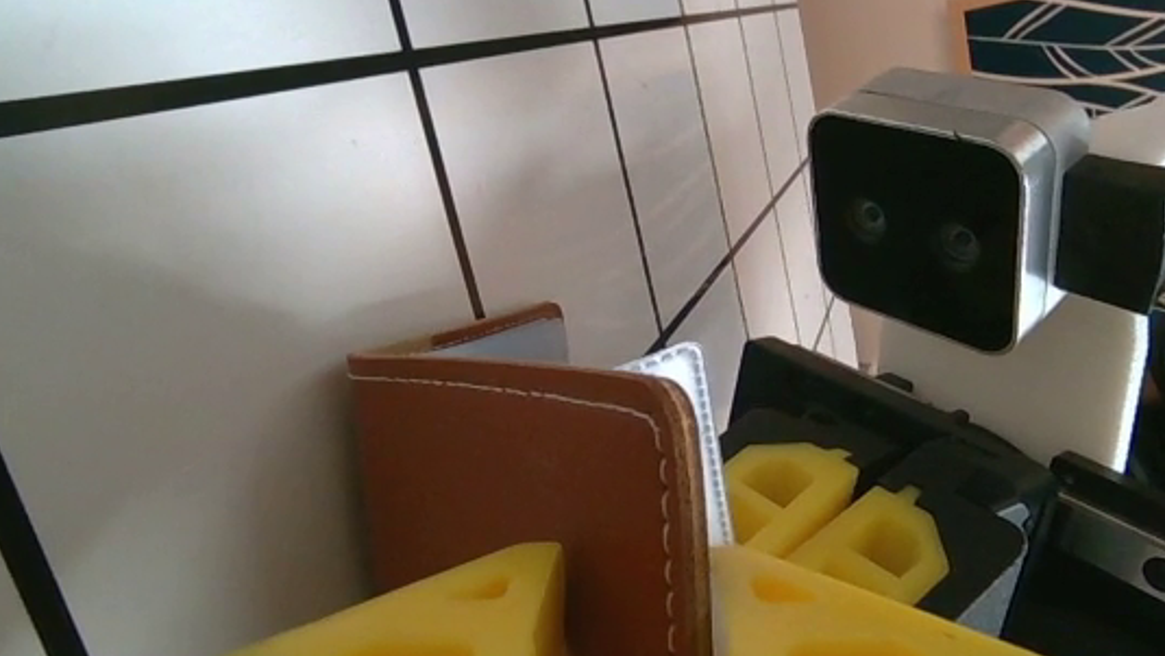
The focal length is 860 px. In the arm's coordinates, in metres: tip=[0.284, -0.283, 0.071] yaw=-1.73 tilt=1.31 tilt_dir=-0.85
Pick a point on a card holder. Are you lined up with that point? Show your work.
Card holder: pixel (506, 487)
Going straight down, the gripper lands at: (215, 588)
Error right in the picture ≈ -0.005 m (as if seen from straight overhead; perspective puts the point's pixel right of the landing spot)
Error up in the picture ≈ 0.011 m
Picture right, in the arm's axes = (cos(yaw), sin(yaw)) = (cos(-1.73), sin(-1.73)) = (-0.159, -0.987)
Picture up, in the arm's axes = (-sin(yaw), cos(yaw)) = (0.987, -0.159)
Move = error right × picture right + error up × picture up = -0.005 × (-0.159, -0.987) + 0.011 × (0.987, -0.159) = (0.012, 0.003) m
Target = tip + move = (0.284, -0.283) + (0.012, 0.003) = (0.296, -0.280) m
Distance to move = √(0.012² + 0.003²) = 0.012 m
Lined up (within 0.02 m)? 0.012 < 0.02, so yes
